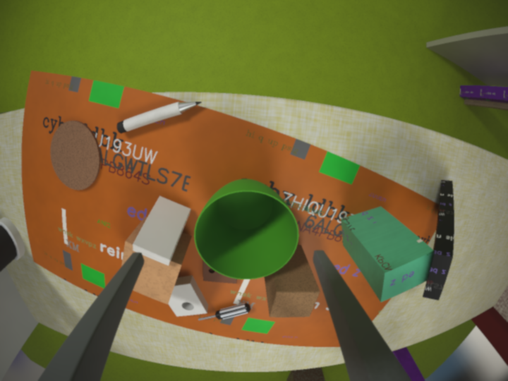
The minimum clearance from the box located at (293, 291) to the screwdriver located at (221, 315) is 7.3 centimetres.
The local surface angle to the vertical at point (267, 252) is 8 degrees.
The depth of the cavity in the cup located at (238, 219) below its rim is 7.6 centimetres.
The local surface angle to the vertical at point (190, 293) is 89 degrees.
